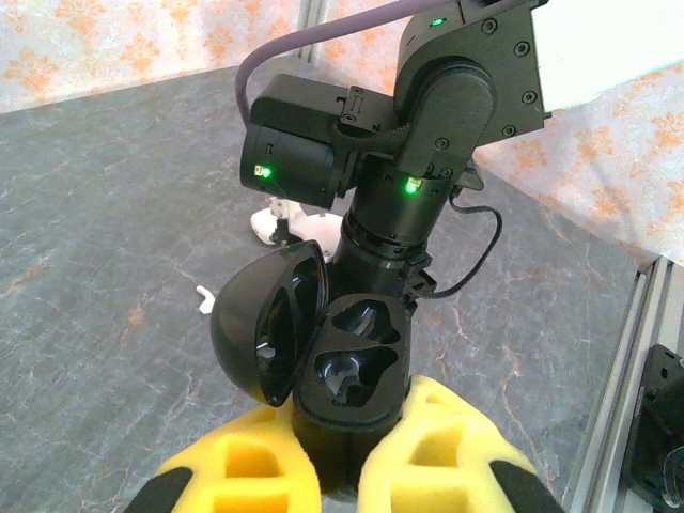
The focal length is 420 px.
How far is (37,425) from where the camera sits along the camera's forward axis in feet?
0.931

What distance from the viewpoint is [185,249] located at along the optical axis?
421 millimetres

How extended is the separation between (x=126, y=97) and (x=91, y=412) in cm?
45.2

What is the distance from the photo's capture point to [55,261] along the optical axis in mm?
375

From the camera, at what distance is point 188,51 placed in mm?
660

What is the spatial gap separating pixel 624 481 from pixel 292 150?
397 mm

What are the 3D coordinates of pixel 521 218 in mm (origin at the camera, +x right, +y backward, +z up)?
(268, -610, 57)

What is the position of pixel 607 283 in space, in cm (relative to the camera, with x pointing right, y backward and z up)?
(35.8, -55.2, -3.5)

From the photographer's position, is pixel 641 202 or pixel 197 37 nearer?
pixel 641 202

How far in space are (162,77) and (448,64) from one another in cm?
59.3

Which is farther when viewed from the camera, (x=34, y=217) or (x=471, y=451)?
(x=34, y=217)

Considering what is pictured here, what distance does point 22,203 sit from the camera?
0.411 m

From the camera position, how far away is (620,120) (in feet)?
1.932

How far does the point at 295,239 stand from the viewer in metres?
0.353

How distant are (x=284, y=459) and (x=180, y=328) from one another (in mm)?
324

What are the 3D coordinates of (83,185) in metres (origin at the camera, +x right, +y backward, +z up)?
(-0.272, -0.448, 0.077)

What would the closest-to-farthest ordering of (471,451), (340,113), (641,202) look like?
(471,451)
(340,113)
(641,202)

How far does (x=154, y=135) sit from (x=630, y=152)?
0.660 metres

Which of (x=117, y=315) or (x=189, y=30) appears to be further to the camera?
(x=189, y=30)

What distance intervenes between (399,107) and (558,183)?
0.580m

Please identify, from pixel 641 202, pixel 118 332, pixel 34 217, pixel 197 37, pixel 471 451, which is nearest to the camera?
pixel 471 451

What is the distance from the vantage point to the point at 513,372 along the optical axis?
16.29 inches

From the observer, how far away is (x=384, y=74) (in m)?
0.781
